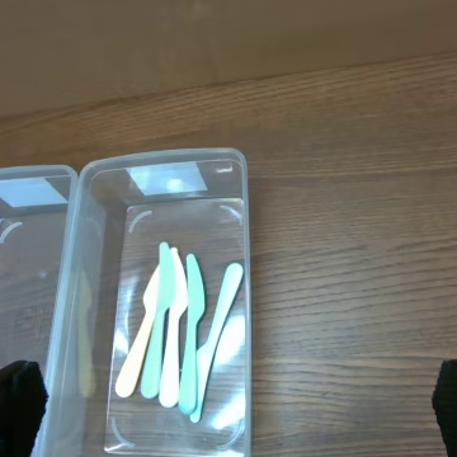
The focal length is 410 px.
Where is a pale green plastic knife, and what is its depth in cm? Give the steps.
Location: (196, 306)
Endpoints: (188, 414), (197, 263)
Apparent span = √((197 - 188)² + (414 - 263)²) = 151 px
True span ≈ 16.3 cm
Depth = focal length × true span / apparent span = 410 × 16.3 / 151 = 44.3 cm
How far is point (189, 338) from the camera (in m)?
0.46
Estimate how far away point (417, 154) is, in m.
0.50
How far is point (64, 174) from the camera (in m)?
0.47
